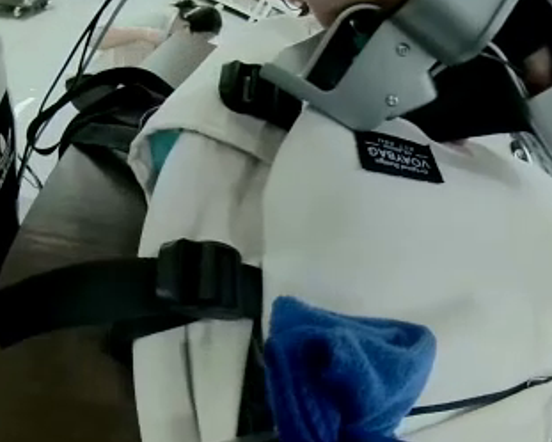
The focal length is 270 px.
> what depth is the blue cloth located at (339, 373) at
~7.7cm
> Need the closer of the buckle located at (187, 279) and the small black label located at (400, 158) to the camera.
The buckle
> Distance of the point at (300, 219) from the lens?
~12.0cm
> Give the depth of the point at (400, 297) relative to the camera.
~11.2cm
